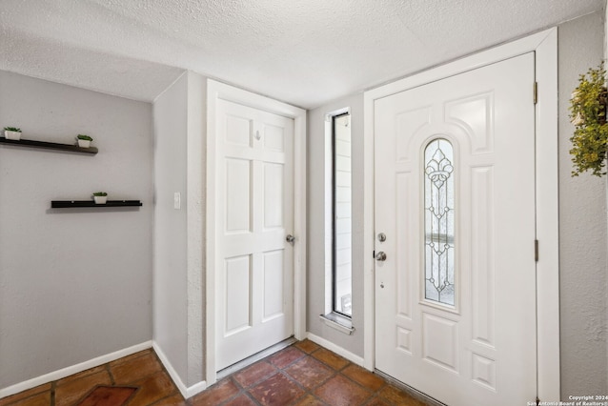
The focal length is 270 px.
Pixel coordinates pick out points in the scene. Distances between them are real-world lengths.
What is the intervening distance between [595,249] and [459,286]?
62 centimetres

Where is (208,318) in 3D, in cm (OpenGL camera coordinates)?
(-67, -80, -191)

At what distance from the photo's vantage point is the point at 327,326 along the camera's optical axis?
7.82 ft

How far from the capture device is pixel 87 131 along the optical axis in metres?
2.10

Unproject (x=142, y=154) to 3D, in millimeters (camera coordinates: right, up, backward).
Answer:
(-1377, 410, -2342)

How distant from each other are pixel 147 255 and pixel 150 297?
37 cm

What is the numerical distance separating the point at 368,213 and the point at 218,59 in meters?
1.42

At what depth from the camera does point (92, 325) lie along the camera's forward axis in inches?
83.9

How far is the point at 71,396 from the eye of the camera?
1798 millimetres

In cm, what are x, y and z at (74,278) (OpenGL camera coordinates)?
(-171, -57, -205)

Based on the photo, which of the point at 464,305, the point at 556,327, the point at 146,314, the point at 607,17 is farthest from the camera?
the point at 146,314

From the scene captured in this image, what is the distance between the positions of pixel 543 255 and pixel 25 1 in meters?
2.62

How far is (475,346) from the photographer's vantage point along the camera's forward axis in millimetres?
1581

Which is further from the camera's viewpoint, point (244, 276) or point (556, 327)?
point (244, 276)

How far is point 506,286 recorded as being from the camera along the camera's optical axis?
1477 millimetres

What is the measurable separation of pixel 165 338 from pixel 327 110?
7.47 feet

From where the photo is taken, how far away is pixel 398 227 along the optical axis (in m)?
1.88

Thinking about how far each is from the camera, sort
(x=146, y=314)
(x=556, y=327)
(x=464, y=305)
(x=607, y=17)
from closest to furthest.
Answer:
(x=607, y=17), (x=556, y=327), (x=464, y=305), (x=146, y=314)

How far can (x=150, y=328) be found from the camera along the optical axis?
2404 mm

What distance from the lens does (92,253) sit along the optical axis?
6.97 feet

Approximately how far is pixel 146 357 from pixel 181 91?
2.11m

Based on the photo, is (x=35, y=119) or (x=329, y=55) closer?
(x=329, y=55)

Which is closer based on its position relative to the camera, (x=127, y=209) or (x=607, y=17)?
(x=607, y=17)
